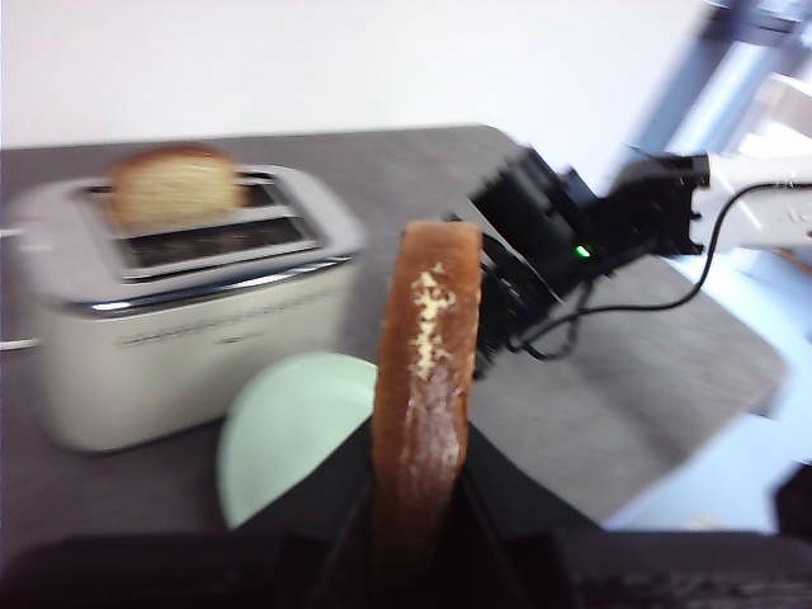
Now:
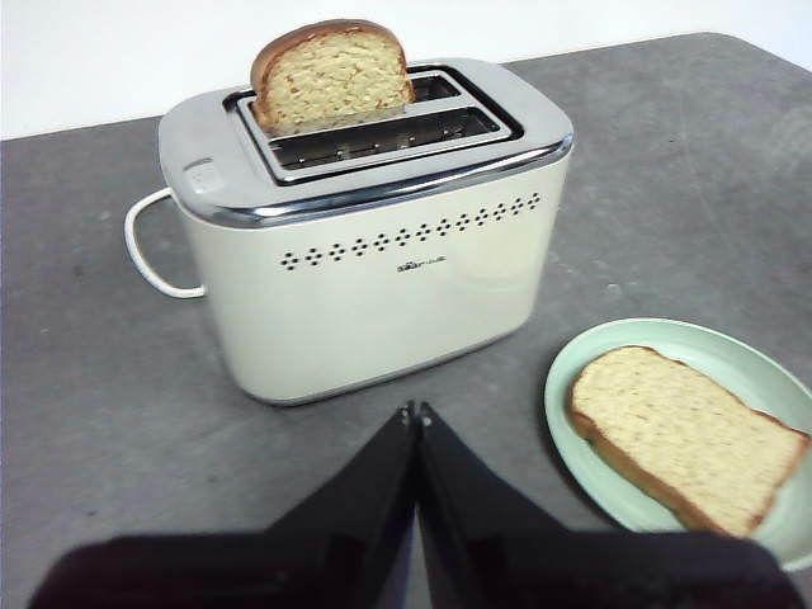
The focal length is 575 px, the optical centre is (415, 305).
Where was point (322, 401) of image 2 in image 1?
[138, 448]
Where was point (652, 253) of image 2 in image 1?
hidden
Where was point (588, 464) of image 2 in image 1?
hidden
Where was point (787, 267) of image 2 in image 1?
hidden
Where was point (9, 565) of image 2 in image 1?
out of view
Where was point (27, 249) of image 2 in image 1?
out of view
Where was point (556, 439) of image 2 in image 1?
hidden
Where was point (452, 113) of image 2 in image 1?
[271, 221]
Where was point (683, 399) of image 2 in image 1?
hidden
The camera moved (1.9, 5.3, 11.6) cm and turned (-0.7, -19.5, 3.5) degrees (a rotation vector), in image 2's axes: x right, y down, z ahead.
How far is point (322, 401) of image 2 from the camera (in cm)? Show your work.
In image 1: (138, 448)
Lens distortion: small
With the camera's turn undone = (138, 448) rotated by (0.7, 19.5, -3.5) degrees = (361, 437)
Shift in x = 361 - 322 = 39 px
Pixels from centre = 361 - 415 = -54 px
Depth = (focal length * move right - pixels from centre * move ahead) / shift = (575 * 1.9 - (-54) * 11.6) / 39 = (1092.5 - (-626.4)) / 39 = 1718.9 / 39 = 44.1 cm
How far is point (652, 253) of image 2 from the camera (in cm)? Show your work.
In image 1: hidden, so can't triangulate
Depth by eye ~ 57.2 cm
